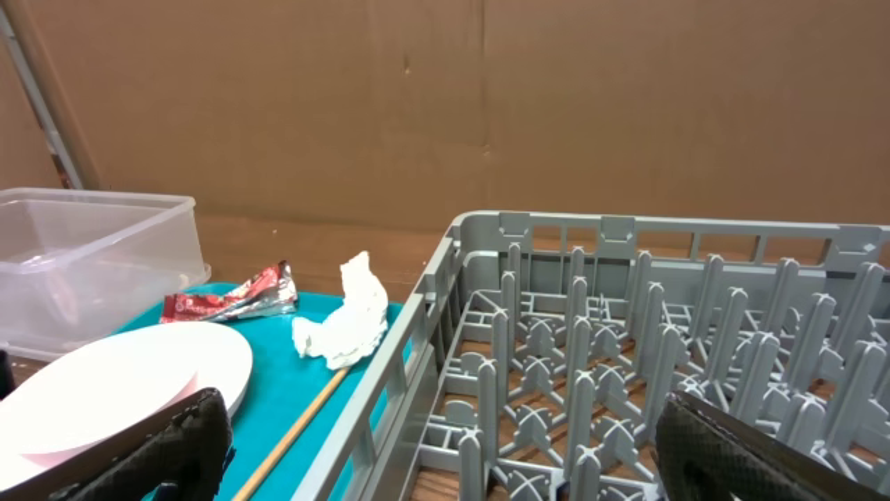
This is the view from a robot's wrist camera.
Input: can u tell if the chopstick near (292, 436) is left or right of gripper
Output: left
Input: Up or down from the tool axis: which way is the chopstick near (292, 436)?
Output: down
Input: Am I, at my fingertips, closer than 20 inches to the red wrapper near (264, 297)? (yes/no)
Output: Yes.
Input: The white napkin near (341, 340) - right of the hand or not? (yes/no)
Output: No.
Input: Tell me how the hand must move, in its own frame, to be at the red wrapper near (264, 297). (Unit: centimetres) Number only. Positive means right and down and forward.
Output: -18.4, 16.8, 33.0
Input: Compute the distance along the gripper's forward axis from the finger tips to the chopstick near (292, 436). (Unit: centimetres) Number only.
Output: 16.3
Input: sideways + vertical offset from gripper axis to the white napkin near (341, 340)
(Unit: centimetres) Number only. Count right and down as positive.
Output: -8.8, 16.4
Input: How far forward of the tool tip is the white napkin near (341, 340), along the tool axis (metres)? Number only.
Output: 0.252
